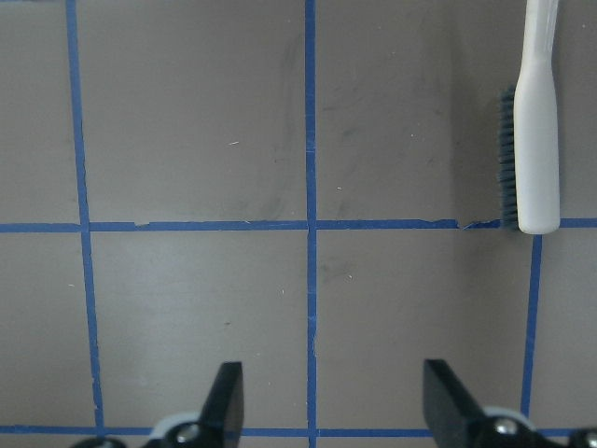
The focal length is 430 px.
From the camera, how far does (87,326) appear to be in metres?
0.487

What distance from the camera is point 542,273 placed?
0.463 m

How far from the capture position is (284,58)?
0.439 metres

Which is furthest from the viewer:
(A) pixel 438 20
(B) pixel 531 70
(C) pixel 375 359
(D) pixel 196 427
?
(C) pixel 375 359

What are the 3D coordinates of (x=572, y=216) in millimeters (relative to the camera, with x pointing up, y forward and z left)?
(10, 453, -286)

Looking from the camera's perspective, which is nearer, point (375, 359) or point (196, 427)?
point (196, 427)

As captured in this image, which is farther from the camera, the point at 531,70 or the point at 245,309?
the point at 245,309

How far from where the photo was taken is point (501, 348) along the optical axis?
0.477 m

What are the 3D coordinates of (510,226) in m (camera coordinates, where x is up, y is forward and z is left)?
(-0.001, 0.455, -0.222)

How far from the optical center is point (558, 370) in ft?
1.569

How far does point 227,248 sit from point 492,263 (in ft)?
0.938

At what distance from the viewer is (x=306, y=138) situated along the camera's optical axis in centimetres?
45.0

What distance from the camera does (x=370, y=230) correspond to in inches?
18.18

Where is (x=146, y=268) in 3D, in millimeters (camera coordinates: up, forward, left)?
(-47, 475, 168)

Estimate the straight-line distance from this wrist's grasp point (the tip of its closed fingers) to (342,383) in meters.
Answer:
0.351

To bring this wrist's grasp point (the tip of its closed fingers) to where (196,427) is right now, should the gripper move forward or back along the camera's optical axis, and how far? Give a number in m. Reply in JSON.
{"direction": "back", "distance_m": 0.050}

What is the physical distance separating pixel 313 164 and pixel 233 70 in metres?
0.126

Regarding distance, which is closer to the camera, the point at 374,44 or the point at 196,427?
the point at 196,427

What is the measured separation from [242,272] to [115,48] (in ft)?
0.873

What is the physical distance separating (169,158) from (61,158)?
116 mm

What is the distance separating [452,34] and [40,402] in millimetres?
609

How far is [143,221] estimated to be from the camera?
0.467 meters

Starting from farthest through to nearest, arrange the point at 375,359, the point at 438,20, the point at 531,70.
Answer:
the point at 375,359, the point at 438,20, the point at 531,70

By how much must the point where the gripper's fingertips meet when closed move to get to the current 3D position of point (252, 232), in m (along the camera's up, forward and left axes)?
(0.050, 0.306, 0.063)

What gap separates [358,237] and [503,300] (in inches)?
6.75

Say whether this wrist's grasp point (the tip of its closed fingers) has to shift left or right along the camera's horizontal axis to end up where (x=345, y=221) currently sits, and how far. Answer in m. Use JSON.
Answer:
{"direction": "right", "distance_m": 0.036}

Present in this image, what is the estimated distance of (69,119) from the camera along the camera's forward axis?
0.454 meters
